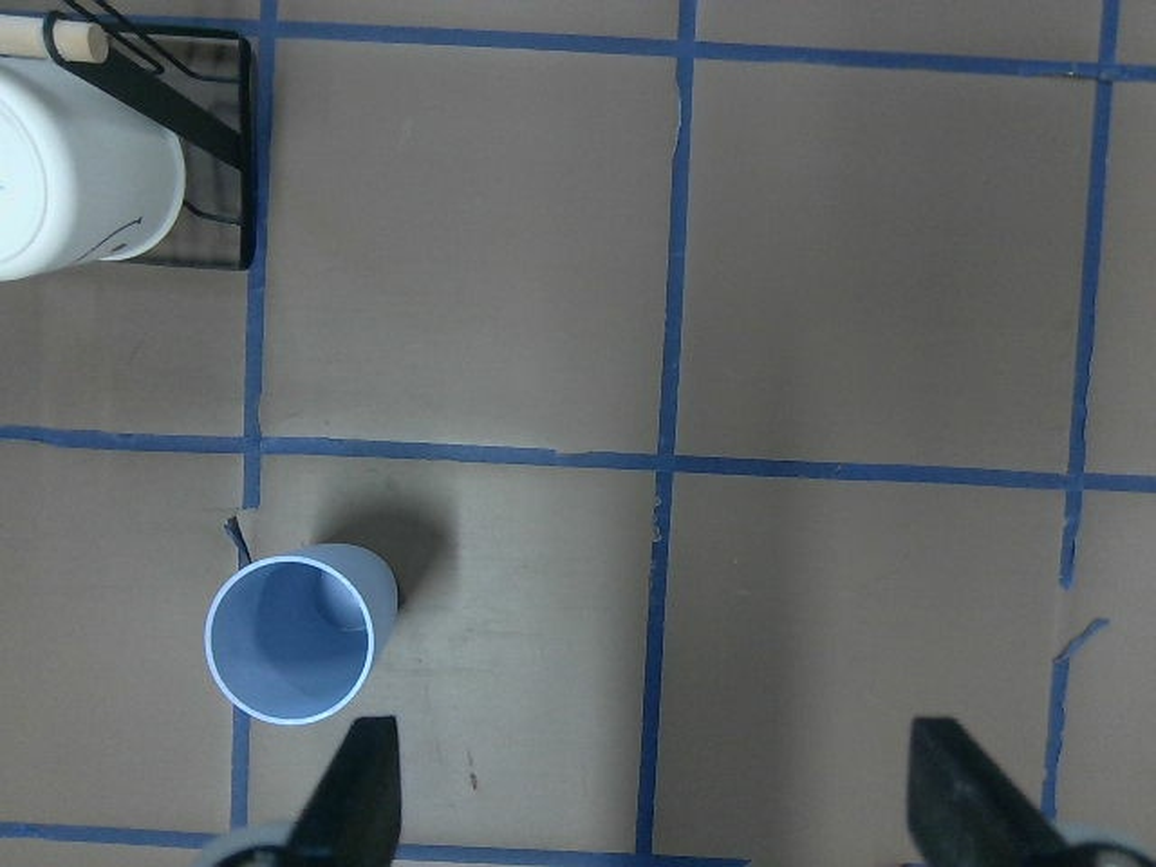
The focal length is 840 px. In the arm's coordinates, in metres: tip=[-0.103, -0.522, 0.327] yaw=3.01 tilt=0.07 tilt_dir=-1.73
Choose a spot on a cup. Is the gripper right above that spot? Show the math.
Cup: at (298, 624)
Spot straight below the gripper: (604, 517)
Error right in the picture ≈ -0.171 m
Error up in the picture ≈ -0.055 m
Picture right, in the arm's axes = (cos(yaw), sin(yaw)) = (cos(3.01), sin(3.01)) = (-0.991, 0.131)
Picture up, in the arm's axes = (-sin(yaw), cos(yaw)) = (-0.131, -0.991)
Move = error right × picture right + error up × picture up = -0.171 × (-0.991, 0.131) + (-0.055) × (-0.131, -0.991) = (0.177, 0.032) m
New position = tip + move = (-0.103, -0.522) + (0.177, 0.032) = (0.074, -0.490) m
Length of the move = √(0.177² + 0.032²) = 0.180 m
Lined up (within 0.02 m)? 0.180 ≥ 0.02, so no
